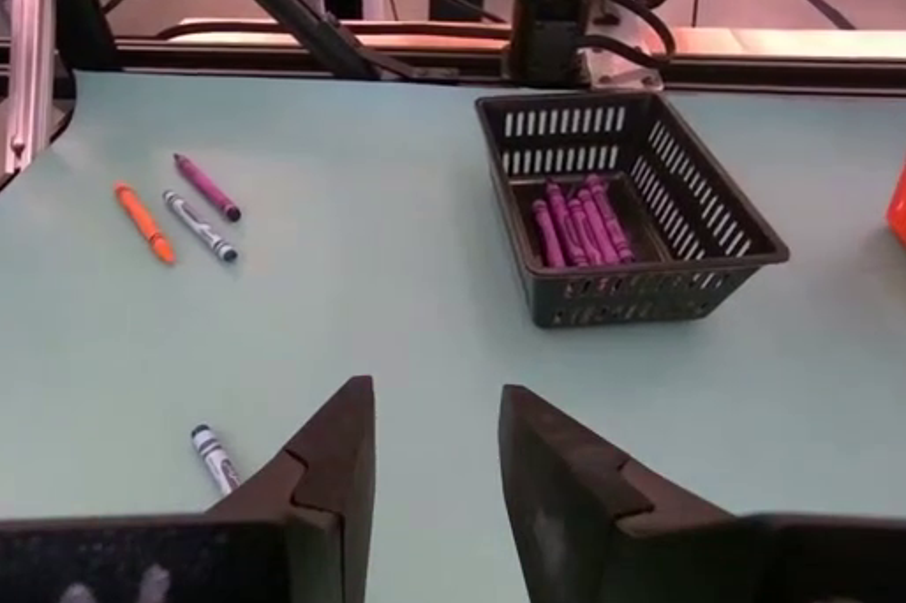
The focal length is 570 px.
1. Is more or less of the lilac crayon seen at (x=594, y=184) found on the photo's right half than on its left half?
1) more
2) less
1
2. When swapping the lilac crayon seen at (x=594, y=184) and the orange crayon seen at (x=127, y=198), which object travels toward the right of the frame: the lilac crayon seen at (x=594, y=184) or the orange crayon seen at (x=127, y=198)?
1) the orange crayon
2) the lilac crayon
1
3. Told to pick the object farther left in the photo, which should the robot choose: the purple wax crayon seen at (x=540, y=210) or the orange crayon seen at (x=127, y=198)?
1) the orange crayon
2) the purple wax crayon
1
